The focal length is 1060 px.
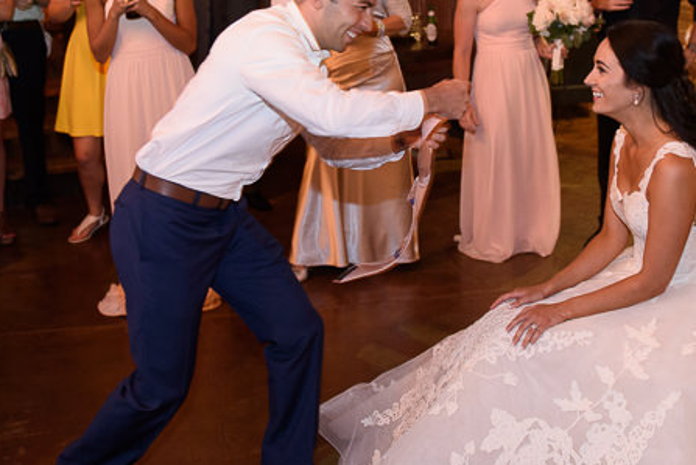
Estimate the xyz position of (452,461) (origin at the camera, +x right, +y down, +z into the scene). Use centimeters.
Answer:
(26, 56, 263)

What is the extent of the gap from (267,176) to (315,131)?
14.2 feet

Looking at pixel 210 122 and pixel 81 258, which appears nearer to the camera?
pixel 210 122

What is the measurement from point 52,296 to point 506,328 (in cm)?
283

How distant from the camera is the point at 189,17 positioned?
15.1 feet

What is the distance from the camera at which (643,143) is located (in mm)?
2813

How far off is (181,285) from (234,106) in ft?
1.59

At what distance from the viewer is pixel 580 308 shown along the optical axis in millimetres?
2681

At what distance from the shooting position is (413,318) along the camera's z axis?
450cm

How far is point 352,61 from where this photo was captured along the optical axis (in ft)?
13.9

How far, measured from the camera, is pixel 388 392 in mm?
3367

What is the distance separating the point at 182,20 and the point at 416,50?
9.25 ft

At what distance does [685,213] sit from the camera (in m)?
2.65

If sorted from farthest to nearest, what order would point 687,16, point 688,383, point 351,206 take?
point 687,16, point 351,206, point 688,383

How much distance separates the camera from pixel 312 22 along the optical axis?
104 inches

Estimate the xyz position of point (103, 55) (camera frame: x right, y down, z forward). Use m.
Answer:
(-1.06, -0.78, 4.59)

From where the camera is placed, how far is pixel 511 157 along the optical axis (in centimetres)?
505

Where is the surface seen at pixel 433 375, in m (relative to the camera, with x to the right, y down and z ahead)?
(0.25, 0.41, 3.07)

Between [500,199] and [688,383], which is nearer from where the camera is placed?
[688,383]

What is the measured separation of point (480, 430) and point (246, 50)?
43.2 inches

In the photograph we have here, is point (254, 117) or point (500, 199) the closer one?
point (254, 117)

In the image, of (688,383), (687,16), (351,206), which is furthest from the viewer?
(687,16)
